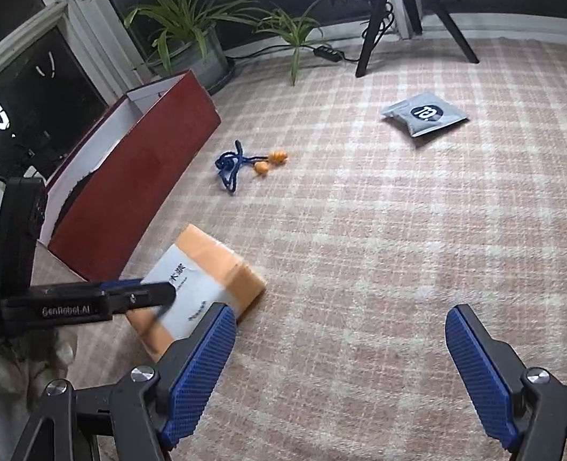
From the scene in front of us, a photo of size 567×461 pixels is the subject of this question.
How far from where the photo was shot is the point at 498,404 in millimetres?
63

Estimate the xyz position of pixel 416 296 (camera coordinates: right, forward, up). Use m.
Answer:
(0.095, 0.222, -0.049)

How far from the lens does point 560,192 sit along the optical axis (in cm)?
21.1

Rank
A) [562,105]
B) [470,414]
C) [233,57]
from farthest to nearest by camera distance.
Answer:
[233,57]
[562,105]
[470,414]

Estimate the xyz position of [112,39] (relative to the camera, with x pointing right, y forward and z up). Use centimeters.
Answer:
(-46.9, 67.2, 48.0)

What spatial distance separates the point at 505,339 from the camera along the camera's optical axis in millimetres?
176

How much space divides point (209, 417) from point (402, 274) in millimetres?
192

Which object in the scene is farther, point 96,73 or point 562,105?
point 96,73

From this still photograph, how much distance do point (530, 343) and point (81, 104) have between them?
3.296 ft

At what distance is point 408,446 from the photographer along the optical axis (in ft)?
0.543

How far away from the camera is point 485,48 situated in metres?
0.375

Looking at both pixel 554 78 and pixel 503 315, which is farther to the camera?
pixel 554 78

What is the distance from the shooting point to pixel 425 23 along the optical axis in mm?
448

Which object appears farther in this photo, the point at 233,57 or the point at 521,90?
the point at 233,57

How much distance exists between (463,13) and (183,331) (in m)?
0.618

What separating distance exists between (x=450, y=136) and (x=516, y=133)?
0.074m

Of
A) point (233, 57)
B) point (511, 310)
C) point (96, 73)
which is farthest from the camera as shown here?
point (96, 73)

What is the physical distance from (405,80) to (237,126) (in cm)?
25.0

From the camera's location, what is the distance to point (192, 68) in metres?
0.535

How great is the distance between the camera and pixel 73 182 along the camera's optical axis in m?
0.466

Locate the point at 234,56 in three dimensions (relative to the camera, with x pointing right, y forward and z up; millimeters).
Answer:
(-118, 644, 373)

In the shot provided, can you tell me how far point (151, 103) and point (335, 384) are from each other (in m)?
0.529

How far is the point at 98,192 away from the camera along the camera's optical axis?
34.2 cm
